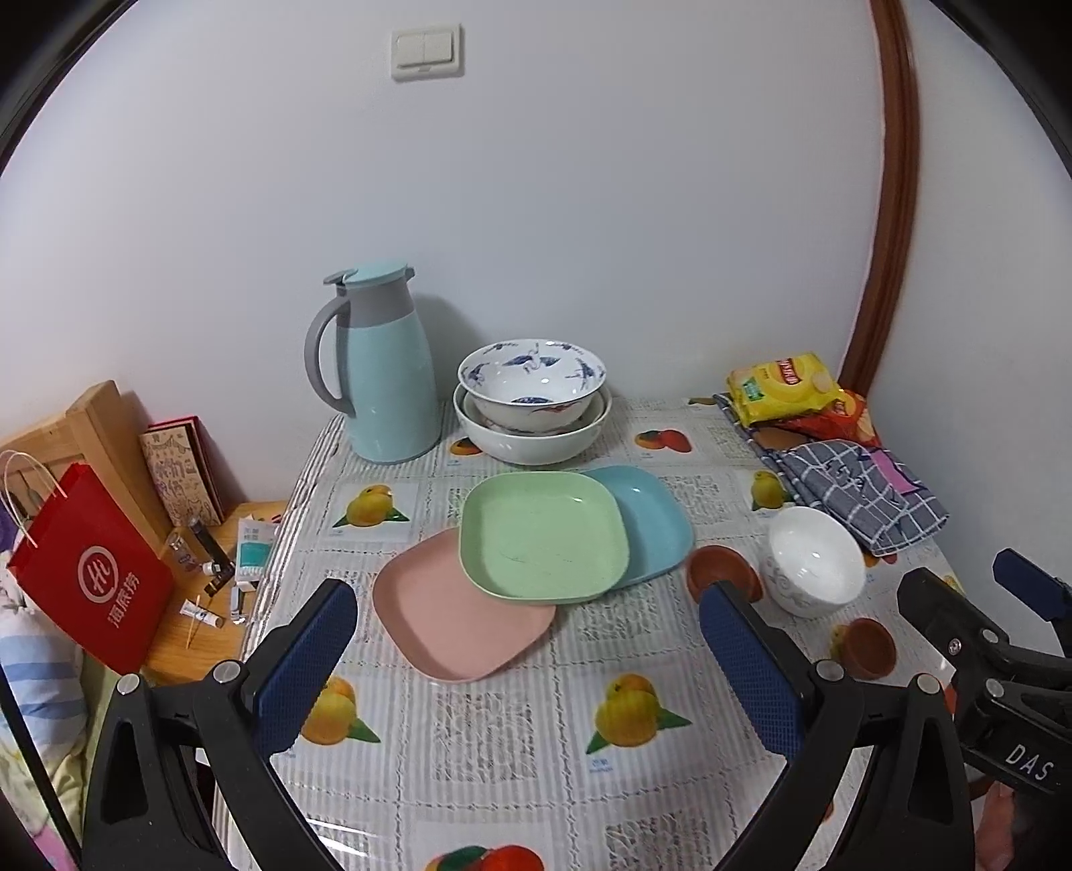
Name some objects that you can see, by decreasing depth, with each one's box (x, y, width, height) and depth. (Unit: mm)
- white bowl: [458, 339, 148, 93]; 568 mm
- yellow snack bag: [728, 353, 111, 73]; 520 mm
- orange snack bag: [777, 388, 104, 60]; 515 mm
- light blue thermos jug: [304, 261, 136, 203]; 459 mm
- white bowl: [454, 385, 158, 81]; 451 mm
- blue plate: [583, 465, 111, 124]; 409 mm
- green plate: [460, 471, 169, 133]; 378 mm
- small brown bowl: [686, 545, 77, 59]; 371 mm
- white bowl: [760, 507, 106, 111]; 366 mm
- pink plate: [372, 528, 184, 155]; 333 mm

